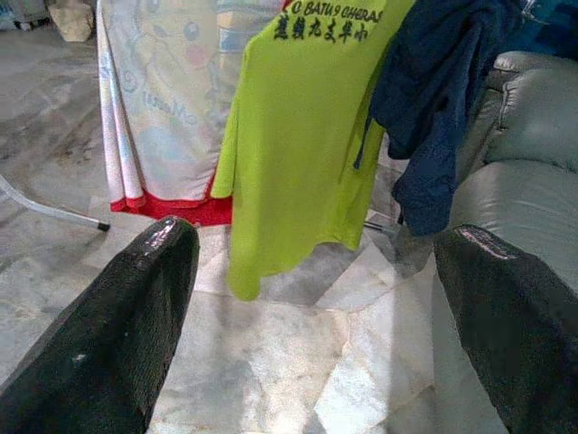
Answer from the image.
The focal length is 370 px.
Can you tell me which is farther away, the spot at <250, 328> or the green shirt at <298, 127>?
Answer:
The spot at <250, 328>
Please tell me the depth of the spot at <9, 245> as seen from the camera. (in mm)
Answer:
About 956 mm
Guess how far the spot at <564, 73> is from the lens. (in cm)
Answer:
About 82.7 cm
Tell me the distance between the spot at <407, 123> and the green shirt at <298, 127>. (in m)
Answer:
About 0.165 m
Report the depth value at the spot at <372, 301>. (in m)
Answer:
About 0.962 m
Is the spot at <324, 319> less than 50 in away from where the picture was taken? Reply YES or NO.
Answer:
YES
